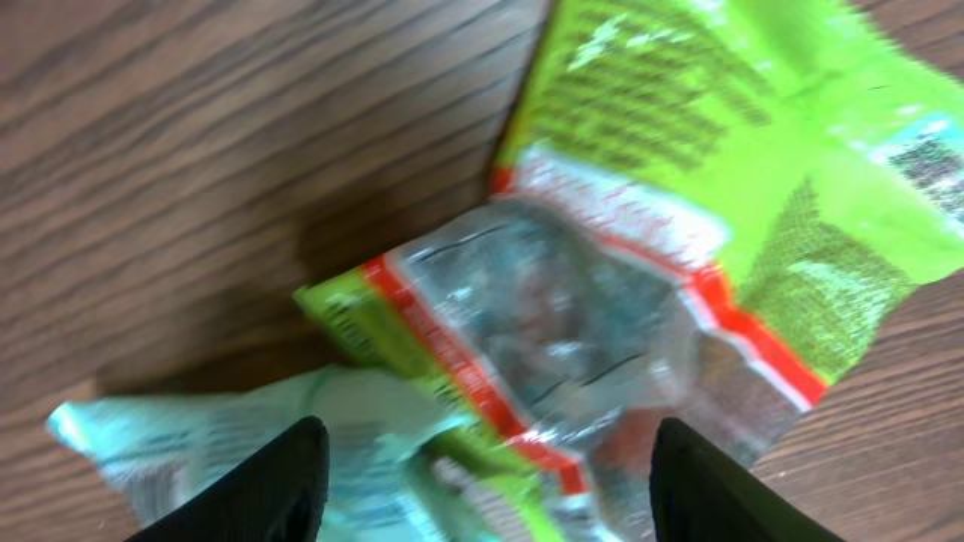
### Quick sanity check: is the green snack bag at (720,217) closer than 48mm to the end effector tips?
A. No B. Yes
A. No

